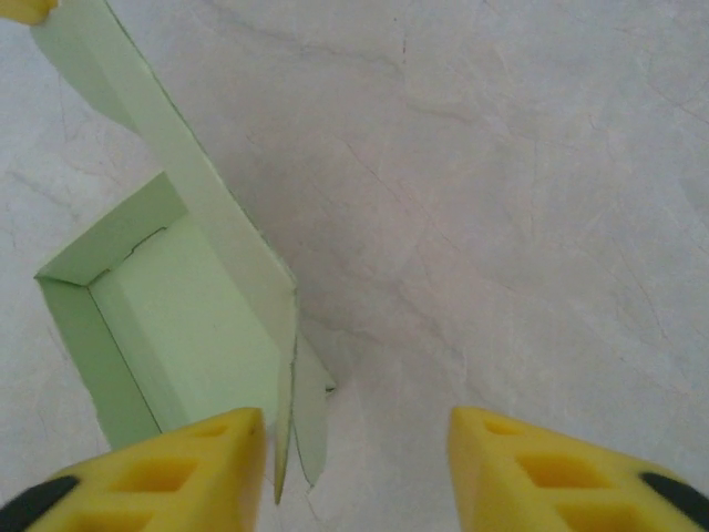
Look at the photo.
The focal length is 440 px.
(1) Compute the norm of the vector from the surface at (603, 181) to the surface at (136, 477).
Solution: 25.5cm
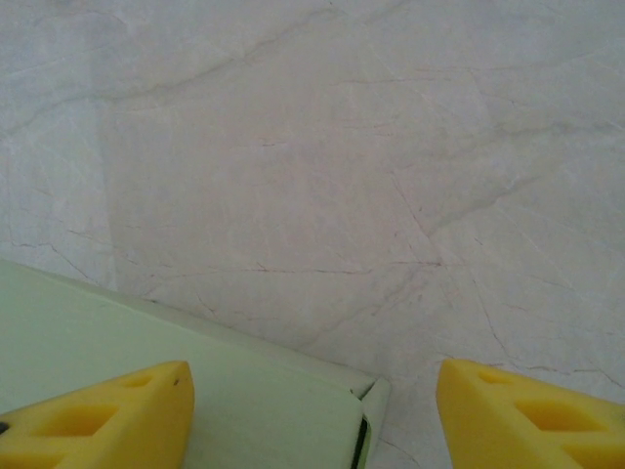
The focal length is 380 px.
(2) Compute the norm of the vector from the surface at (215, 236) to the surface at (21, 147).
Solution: 19.7cm
